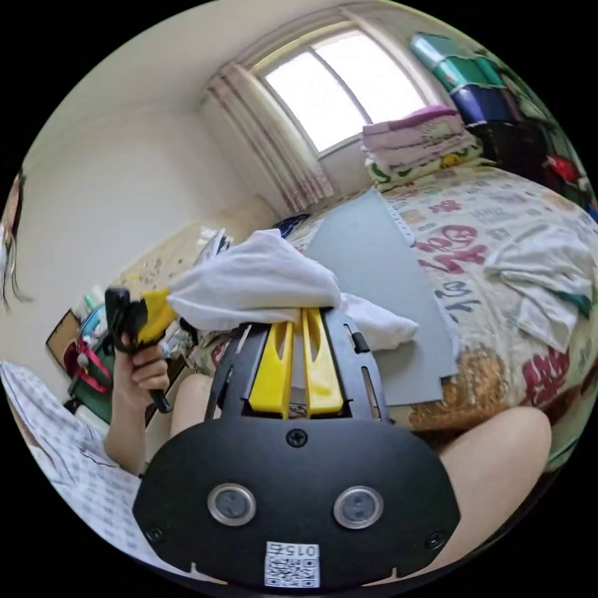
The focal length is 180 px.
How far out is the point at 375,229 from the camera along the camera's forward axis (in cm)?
86.2

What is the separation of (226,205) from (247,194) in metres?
0.563

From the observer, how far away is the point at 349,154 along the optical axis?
6.069 feet

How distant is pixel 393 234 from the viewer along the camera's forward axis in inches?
28.58

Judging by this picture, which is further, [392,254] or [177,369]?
[177,369]

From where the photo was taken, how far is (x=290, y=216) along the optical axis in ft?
9.370

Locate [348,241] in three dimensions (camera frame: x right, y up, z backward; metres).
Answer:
(0.278, 0.350, -0.936)

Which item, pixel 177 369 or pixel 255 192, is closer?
pixel 177 369

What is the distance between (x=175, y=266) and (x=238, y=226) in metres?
1.127

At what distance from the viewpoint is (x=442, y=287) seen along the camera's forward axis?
40.6cm

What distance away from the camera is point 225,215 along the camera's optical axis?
2.240 meters

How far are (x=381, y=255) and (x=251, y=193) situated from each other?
114.03 inches

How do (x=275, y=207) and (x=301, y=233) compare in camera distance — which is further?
(x=275, y=207)

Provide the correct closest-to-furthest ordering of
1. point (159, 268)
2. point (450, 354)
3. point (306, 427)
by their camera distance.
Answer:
point (306, 427) → point (450, 354) → point (159, 268)

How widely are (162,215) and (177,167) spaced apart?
0.844 meters

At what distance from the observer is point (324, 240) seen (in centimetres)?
118.9

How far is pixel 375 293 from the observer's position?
516 millimetres

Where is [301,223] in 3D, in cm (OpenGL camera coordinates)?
(3.9, 119.1, -246.8)

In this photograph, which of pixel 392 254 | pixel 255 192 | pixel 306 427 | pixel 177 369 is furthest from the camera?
pixel 255 192

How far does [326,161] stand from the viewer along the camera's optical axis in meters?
2.048

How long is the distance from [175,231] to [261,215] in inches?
56.78

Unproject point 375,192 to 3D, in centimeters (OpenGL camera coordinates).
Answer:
(82.5, 120.3, -158.4)

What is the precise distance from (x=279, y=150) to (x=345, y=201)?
127.8 centimetres
